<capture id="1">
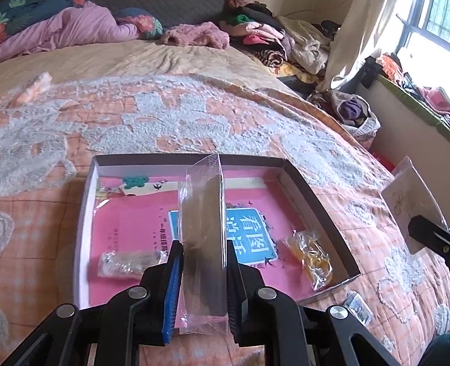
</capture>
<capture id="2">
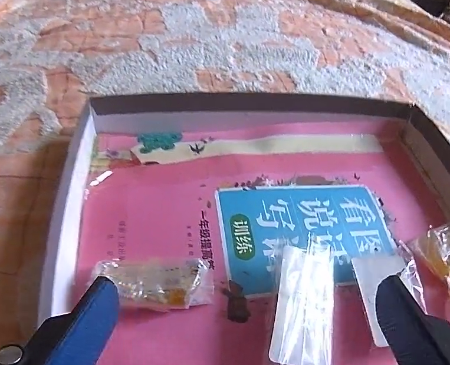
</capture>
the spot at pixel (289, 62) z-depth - 41.9 cm.
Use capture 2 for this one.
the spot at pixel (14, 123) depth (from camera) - 29.4 cm.
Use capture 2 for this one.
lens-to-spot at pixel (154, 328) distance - 18.7 cm.
